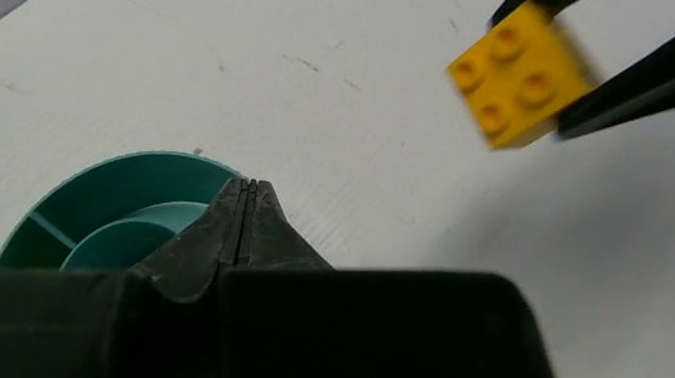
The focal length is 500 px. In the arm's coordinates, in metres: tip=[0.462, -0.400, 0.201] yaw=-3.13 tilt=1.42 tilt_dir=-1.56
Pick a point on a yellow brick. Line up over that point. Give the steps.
Yellow brick: at (522, 73)
Going straight down, the gripper lands at: (263, 313)
Offset right in the picture ≈ 0.079 m
Offset up in the picture ≈ 0.026 m
Picture right, in the arm's axes = (cos(yaw), sin(yaw)) = (cos(-3.13), sin(-3.13)) = (-1.000, -0.012)
Picture up, in the arm's axes = (-sin(yaw), cos(yaw)) = (0.012, -1.000)
Move = offset right · picture right + offset up · picture up = 0.079 · (-1.000, -0.012) + 0.026 · (0.012, -1.000) = (-0.079, -0.027) m
New position = tip + move = (0.462, -0.400) + (-0.079, -0.027) = (0.383, -0.427) m
Length of the move = √((-0.079)² + (-0.027)²) = 0.083 m
Lined up before moving (within 0.02 m)? 0.083 ≥ 0.02, so no
